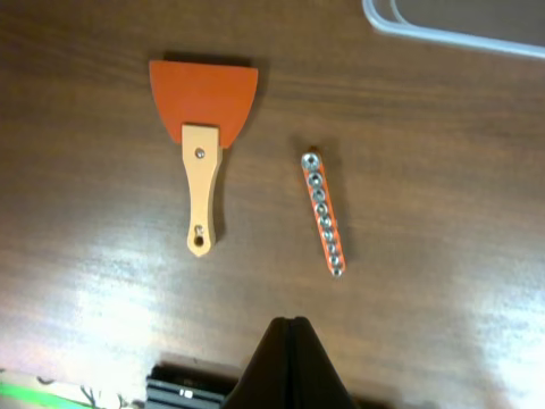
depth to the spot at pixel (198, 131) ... 33.7 centimetres
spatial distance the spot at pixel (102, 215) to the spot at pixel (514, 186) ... 40.5 centimetres
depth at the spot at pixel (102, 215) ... 40.3 centimetres
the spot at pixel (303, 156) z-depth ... 32.0 centimetres
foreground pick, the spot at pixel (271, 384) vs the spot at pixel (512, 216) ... the spot at pixel (271, 384)
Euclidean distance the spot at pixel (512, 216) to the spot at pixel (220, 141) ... 27.1 centimetres
